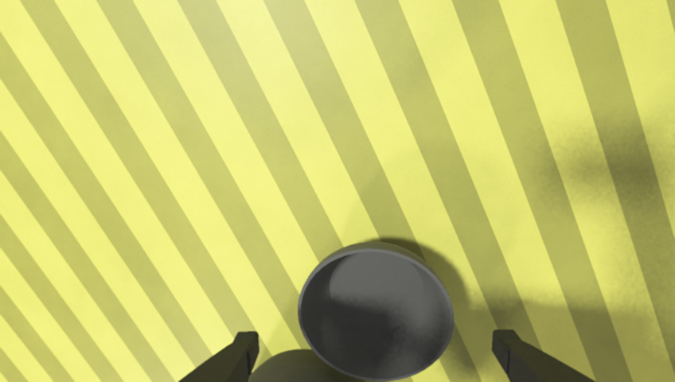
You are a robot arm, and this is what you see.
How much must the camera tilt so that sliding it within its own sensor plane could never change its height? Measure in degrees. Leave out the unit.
20
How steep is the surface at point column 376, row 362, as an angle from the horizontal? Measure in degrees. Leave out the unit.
72
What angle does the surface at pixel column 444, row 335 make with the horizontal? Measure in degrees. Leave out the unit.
81
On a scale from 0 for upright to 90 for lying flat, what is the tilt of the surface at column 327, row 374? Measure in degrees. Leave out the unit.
11
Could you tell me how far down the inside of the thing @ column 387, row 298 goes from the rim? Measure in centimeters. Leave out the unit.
2.7
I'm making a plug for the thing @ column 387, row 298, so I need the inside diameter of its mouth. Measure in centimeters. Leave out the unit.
8.0
